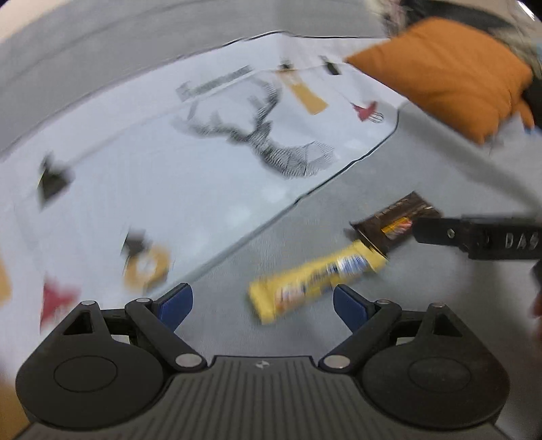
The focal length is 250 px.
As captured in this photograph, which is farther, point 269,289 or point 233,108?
point 233,108

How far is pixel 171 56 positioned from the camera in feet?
1.068

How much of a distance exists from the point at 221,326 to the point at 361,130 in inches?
15.54

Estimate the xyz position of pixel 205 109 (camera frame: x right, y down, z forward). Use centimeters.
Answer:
(-9.1, -17.7, 34.6)

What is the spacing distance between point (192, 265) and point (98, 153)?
0.204 meters

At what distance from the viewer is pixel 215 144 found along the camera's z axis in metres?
0.339

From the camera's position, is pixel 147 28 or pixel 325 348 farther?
pixel 147 28

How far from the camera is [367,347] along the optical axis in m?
0.065

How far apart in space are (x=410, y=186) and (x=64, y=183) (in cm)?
46.0

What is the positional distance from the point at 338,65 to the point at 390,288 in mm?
562

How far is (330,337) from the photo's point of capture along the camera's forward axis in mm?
180

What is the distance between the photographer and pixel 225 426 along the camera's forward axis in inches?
1.51

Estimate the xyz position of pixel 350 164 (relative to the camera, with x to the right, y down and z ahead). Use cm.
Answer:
(12.3, -9.1, 34.7)

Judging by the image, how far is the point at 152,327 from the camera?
0.075 meters

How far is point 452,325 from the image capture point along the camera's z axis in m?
0.069

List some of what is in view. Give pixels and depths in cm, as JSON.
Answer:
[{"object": "dark brown snack packet", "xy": [393, 224], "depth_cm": 23.6}, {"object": "grey sofa seat", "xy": [440, 190], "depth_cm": 28.0}, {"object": "yellow snack bar", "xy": [315, 280], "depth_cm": 20.1}]

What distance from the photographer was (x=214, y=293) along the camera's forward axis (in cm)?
22.9

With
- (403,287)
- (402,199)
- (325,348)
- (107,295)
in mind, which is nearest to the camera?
(325,348)
